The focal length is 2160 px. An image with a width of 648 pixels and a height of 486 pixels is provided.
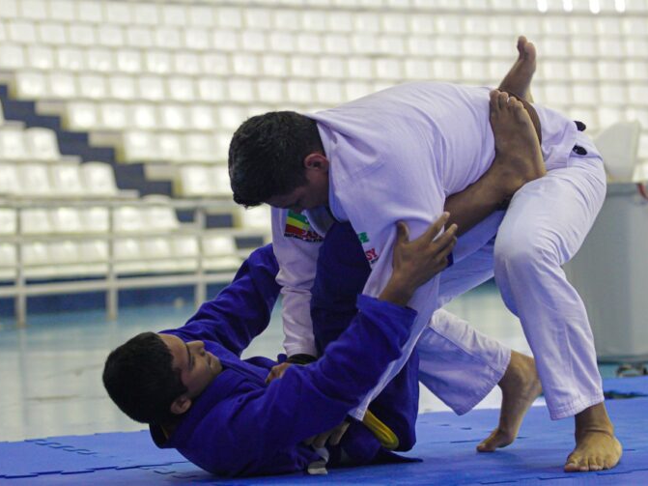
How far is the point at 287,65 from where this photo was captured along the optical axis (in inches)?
794

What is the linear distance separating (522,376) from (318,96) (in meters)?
15.0

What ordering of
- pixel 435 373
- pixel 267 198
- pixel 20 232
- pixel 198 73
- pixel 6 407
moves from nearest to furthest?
pixel 267 198, pixel 435 373, pixel 6 407, pixel 20 232, pixel 198 73

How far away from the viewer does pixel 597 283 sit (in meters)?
8.30

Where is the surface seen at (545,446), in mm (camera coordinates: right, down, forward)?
(479, 441, 4677)

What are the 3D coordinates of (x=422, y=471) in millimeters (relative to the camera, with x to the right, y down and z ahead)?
(185, 431, 4069)

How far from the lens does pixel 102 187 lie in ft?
53.9

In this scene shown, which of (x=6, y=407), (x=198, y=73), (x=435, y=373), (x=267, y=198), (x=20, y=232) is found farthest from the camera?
(x=198, y=73)

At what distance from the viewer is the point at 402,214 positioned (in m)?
3.71

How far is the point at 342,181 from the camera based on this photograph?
378 centimetres

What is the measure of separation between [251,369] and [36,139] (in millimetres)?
12507

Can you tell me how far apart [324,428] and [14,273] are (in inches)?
446

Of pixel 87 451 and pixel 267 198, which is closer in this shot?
pixel 267 198

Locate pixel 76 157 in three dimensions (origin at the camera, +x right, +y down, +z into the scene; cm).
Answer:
(-196, -67, 1717)

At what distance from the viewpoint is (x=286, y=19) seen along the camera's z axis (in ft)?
67.9

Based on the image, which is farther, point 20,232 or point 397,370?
point 20,232

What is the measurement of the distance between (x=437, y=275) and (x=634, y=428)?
1.28 meters

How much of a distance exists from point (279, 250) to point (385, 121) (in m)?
0.79

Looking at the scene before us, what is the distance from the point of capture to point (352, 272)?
13.8 ft

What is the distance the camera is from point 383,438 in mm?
4331

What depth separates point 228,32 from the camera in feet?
65.2

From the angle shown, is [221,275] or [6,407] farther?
[221,275]

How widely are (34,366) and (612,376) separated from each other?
263 cm
